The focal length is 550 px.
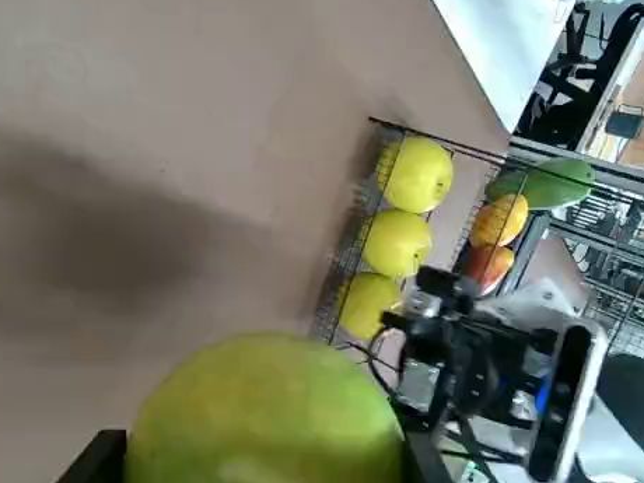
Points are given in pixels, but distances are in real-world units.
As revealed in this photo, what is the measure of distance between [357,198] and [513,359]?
21.64 inches

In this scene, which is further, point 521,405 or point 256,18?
point 256,18

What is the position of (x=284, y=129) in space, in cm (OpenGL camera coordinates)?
(-4.6, 13.6, -67.1)

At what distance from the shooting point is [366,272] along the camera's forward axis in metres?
0.89

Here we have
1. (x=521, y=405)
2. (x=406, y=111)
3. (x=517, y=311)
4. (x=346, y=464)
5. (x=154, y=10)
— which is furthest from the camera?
(x=406, y=111)

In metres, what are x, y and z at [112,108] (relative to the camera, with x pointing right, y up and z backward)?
(-0.187, 0.119, -0.482)

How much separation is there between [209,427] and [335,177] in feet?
2.24

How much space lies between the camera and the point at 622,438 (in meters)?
0.40

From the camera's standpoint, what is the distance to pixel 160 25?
49.1 cm

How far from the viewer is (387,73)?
80.2 cm

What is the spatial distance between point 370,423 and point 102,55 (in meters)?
0.43

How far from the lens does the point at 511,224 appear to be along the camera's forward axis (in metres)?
0.80

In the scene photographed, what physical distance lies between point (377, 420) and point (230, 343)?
0.145 ft

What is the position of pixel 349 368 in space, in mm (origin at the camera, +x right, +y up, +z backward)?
(7, -35, -146)

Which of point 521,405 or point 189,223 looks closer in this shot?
point 521,405

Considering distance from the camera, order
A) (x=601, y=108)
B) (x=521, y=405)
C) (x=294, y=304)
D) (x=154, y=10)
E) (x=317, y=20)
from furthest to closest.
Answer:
1. (x=601, y=108)
2. (x=294, y=304)
3. (x=317, y=20)
4. (x=154, y=10)
5. (x=521, y=405)

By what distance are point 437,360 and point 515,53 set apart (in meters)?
0.97

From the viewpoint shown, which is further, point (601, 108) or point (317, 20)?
point (601, 108)

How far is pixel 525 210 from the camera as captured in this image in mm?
793

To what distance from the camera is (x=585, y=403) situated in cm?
30.8

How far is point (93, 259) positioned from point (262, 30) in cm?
29.9

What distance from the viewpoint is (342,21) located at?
685 millimetres

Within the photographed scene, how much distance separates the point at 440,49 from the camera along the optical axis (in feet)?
2.94
